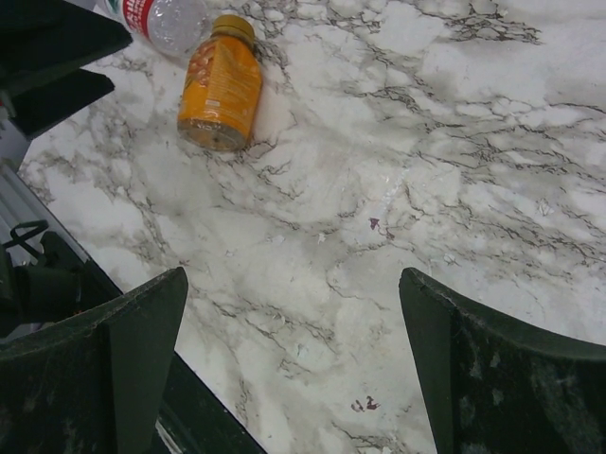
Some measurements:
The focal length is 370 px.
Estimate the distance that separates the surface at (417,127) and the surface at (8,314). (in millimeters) 410 millimeters
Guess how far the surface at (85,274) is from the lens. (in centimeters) 44 centimeters
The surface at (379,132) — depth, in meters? 0.30 meters
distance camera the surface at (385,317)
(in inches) 11 inches
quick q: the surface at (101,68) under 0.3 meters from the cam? No
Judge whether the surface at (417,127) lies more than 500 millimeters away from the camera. No
